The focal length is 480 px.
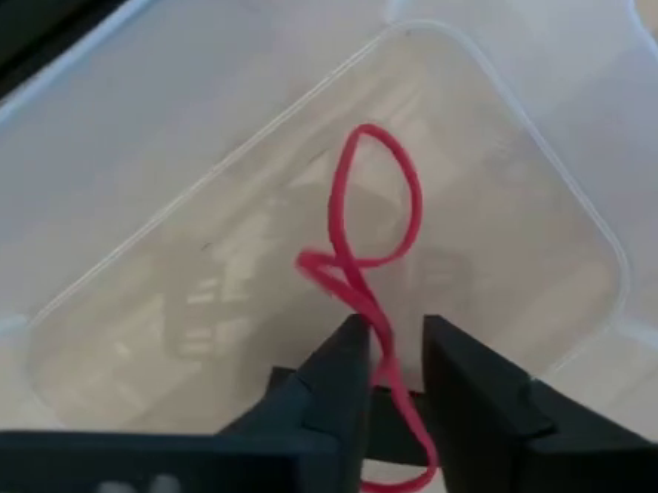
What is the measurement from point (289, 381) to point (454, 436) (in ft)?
0.10

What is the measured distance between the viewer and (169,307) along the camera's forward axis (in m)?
0.14

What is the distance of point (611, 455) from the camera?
40 mm

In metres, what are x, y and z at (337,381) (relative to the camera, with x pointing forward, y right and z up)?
(0.072, 0.001, -0.020)

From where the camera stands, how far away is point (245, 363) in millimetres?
142

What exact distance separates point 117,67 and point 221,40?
30 mm

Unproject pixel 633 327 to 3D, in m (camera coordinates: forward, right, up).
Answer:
(0.151, 0.098, -0.026)

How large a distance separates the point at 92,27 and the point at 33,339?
0.294 feet

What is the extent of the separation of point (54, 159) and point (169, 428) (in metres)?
0.08

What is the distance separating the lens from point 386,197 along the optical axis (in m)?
0.14

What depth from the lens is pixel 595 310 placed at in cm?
14.8

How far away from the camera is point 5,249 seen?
0.448 ft

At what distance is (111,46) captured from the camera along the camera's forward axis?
0.13 meters

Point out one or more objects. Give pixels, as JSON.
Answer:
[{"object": "twisted red rubber band", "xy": [369, 249]}]

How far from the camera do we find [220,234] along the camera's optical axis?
0.14 meters
